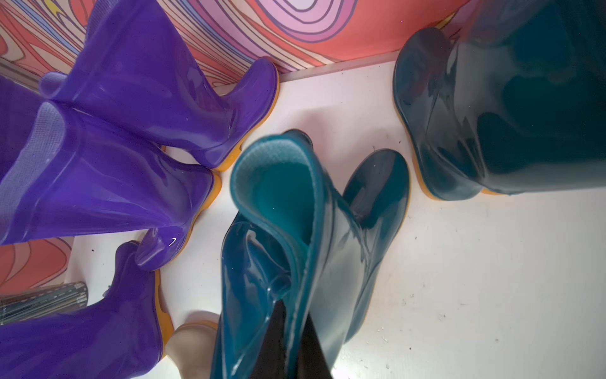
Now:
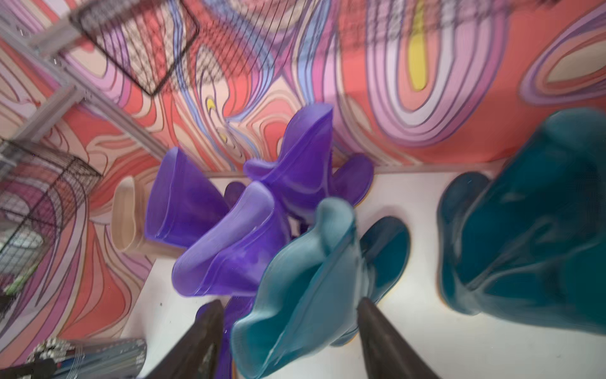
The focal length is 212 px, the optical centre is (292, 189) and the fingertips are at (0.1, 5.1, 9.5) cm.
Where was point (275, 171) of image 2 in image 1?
[69, 83]
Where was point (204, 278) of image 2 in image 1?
[11, 222]
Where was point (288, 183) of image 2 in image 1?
[110, 97]
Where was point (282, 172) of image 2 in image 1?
[86, 83]
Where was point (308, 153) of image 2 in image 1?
[128, 51]
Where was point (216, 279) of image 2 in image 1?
[35, 221]
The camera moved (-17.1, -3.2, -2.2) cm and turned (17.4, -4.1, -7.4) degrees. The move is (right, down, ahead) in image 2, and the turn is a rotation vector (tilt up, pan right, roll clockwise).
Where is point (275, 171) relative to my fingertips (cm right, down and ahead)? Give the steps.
In image 1: (69, 83)
Lens distortion: small
With the camera's turn undone = (69, 83) rotated by (-17.4, 4.1, 7.4) degrees = (128, 137)
Shift in x = 128 - 275 = -147 px
Pixels from centre = 128 - 292 = -164 px
Depth = (focal length * move right - pixels from centre * move ahead) / shift = (212 * (-17.1) - (-164) * (-2.2)) / (-147) = (-3625.2 - 360.8) / (-147) = -3986 / (-147) = 27.1 cm
Right of the camera = (x - centre x) * depth / focal length = (275 - 292) * 27.1 / 212 = -2.2 cm
Down from the camera = (y - centre y) * depth / focal length = (171 - 189) * 27.1 / 212 = -2.3 cm
From the fingertips = (right, down, depth) - fingertips = (-2.2, -2.3, 27.1) - (0.1, 5.1, 9.5) = (-2.3, -7.4, 17.6) cm
Between the fingers? no
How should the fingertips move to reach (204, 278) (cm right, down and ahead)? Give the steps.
In image 1: (11, 222)
Lens distortion: small
With the camera's turn undone = (11, 222) rotated by (-17.4, 4.1, 7.4) degrees = (27, 250)
Shift in x = 27 - 204 = -177 px
Pixels from centre = 27 - 292 = -265 px
Depth = (focal length * move right - pixels from centre * move ahead) / shift = (212 * (-17.1) - (-265) * (-2.2)) / (-177) = (-3625.2 - 583) / (-177) = -4208.2 / (-177) = 23.8 cm
Right of the camera: about -9.9 cm
Down from the camera: about 9.3 cm
From the fingertips = (right, down, depth) - fingertips = (-9.9, 9.3, 23.8) - (0.1, 5.1, 9.5) = (-10.0, 4.2, 14.3) cm
Between the fingers? no
